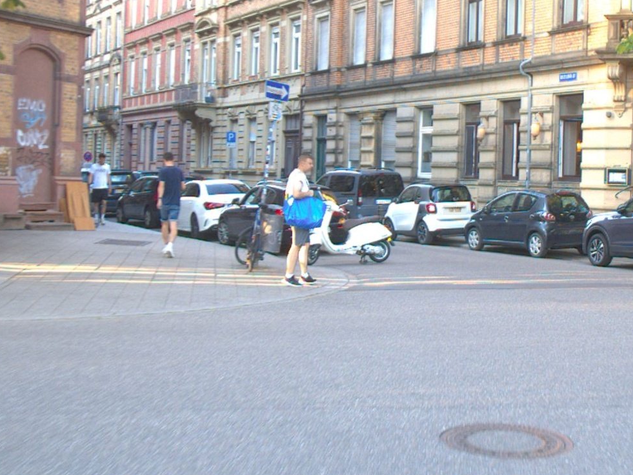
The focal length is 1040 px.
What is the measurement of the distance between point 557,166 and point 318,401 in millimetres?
21759

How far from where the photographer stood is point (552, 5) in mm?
27517

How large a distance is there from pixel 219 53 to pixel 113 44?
2012 centimetres

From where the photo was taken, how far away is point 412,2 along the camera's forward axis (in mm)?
34531

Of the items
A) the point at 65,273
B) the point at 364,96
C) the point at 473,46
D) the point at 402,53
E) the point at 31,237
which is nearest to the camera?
the point at 65,273

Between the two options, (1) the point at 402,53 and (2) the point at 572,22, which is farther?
(1) the point at 402,53

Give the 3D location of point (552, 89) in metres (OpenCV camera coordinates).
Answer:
(6.33, -3.78, 27.57)

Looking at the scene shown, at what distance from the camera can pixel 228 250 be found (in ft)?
70.3

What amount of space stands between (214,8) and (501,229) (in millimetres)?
29754

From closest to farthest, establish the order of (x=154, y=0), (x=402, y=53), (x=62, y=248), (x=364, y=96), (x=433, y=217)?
(x=62, y=248), (x=433, y=217), (x=402, y=53), (x=364, y=96), (x=154, y=0)

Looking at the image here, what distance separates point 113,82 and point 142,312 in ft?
191

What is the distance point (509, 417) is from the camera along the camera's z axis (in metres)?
6.73

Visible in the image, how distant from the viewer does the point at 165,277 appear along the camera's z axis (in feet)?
51.3

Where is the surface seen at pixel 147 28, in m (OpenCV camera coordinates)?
(-10.01, -11.83, 61.75)

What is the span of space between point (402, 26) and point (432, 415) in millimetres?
29426

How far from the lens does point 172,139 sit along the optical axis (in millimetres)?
57000

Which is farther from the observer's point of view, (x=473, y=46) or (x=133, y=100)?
(x=133, y=100)

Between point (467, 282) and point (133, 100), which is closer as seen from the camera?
point (467, 282)

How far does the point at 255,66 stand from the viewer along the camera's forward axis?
4742cm

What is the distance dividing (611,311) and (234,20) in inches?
1503

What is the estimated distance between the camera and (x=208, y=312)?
12.4m

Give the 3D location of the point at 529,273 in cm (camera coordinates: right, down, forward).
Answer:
(364, 60, 1772)

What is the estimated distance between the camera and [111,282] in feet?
48.3
